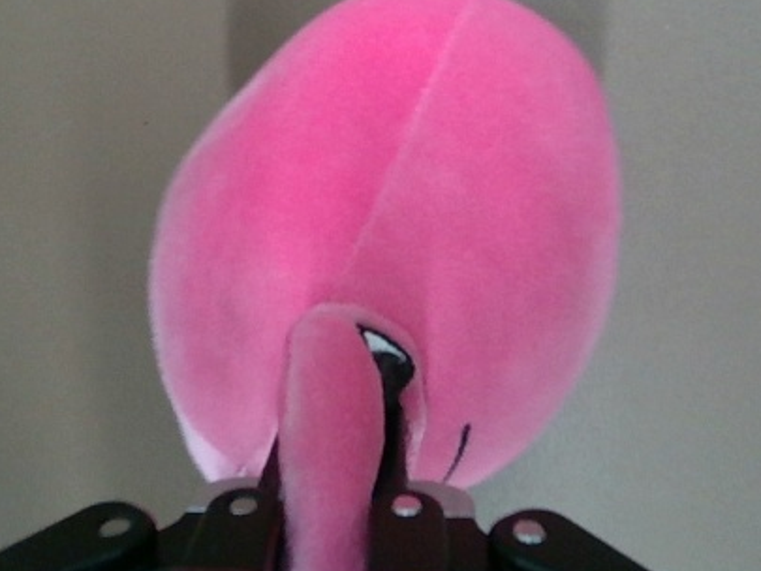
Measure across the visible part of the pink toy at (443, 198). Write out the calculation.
True size ≈ 15.4 cm
Edge pixels: (205, 474), (574, 48)
Size in pixels = sqrt((574 - 205)^2 + (474 - 48)^2) = 564 px
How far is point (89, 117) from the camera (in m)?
0.330
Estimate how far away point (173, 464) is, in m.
0.393
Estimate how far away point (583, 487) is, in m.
0.344
